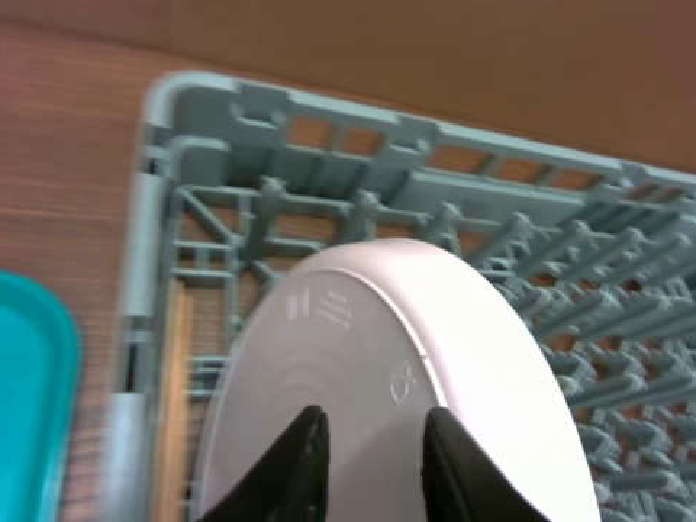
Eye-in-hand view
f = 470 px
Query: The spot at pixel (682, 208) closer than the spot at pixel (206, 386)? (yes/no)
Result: no
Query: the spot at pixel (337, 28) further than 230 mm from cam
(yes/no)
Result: yes
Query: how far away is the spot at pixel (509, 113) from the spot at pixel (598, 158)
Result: Looks like 153 mm.
